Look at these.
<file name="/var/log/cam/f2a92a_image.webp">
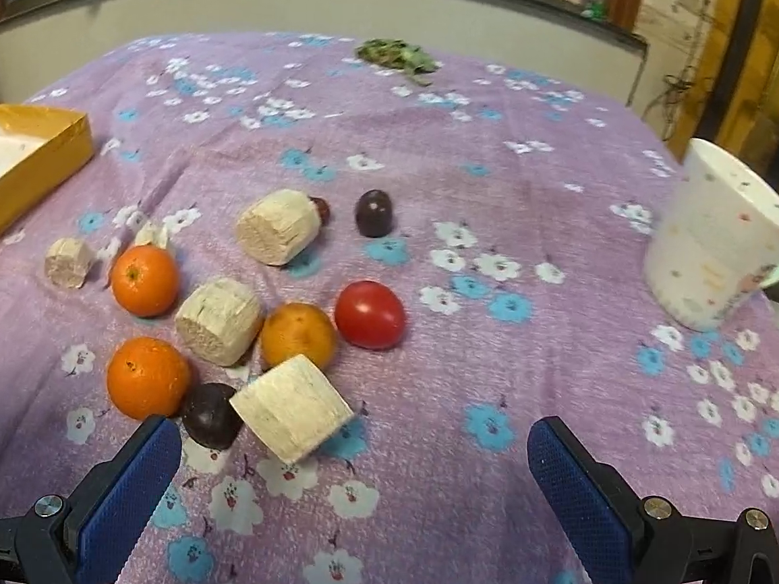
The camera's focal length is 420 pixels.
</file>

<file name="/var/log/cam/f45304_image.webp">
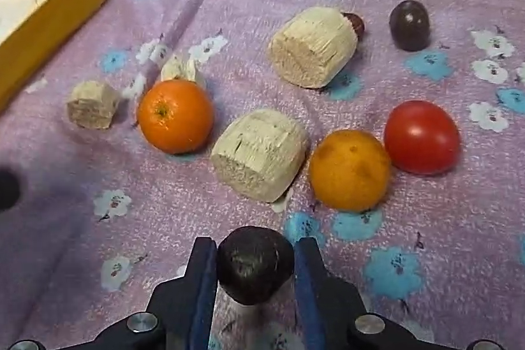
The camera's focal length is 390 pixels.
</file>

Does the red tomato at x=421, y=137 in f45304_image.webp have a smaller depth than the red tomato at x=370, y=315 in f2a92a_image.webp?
Yes.

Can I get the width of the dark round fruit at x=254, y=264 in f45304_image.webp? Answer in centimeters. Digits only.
2.6

